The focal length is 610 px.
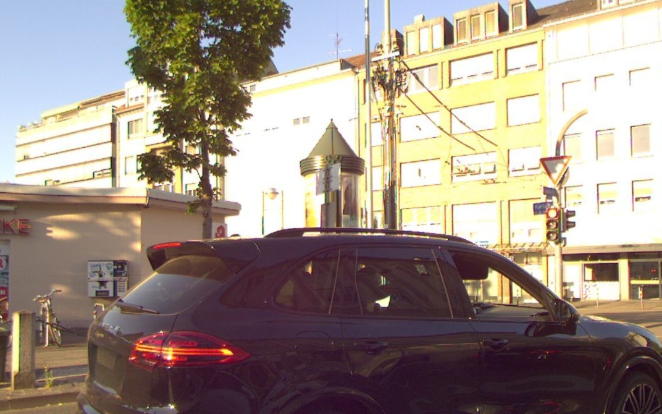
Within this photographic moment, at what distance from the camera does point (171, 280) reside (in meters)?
3.27

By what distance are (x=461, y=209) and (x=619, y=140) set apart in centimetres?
998

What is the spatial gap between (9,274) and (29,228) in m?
1.38

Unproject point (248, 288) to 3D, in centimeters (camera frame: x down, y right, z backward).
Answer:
(40, -43, -308)

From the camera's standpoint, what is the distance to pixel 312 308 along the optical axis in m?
3.20

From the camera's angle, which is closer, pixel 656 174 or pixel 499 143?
pixel 656 174

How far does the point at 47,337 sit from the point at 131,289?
11.7 m

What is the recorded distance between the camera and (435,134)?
42531 millimetres

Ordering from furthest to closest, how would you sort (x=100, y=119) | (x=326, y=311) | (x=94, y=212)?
(x=100, y=119)
(x=94, y=212)
(x=326, y=311)

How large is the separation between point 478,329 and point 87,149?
63651 millimetres

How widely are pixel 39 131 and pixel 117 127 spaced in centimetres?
1321

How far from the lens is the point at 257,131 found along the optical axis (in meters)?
50.8

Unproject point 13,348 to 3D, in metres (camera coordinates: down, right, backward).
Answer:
(1.86, -4.36, -7.99)

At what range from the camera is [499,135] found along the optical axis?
40.2m

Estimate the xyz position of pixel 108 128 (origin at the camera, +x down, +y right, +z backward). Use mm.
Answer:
(-7475, -22210, -60238)

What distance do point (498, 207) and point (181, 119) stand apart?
31088 millimetres

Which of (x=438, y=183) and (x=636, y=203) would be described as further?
(x=438, y=183)

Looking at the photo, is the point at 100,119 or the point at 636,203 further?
the point at 100,119

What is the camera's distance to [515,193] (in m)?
39.4

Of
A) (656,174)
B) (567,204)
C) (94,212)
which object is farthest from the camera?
(567,204)

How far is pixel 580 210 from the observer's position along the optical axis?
3724 centimetres

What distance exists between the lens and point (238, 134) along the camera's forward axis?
2036 inches

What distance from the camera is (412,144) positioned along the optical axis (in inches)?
1706
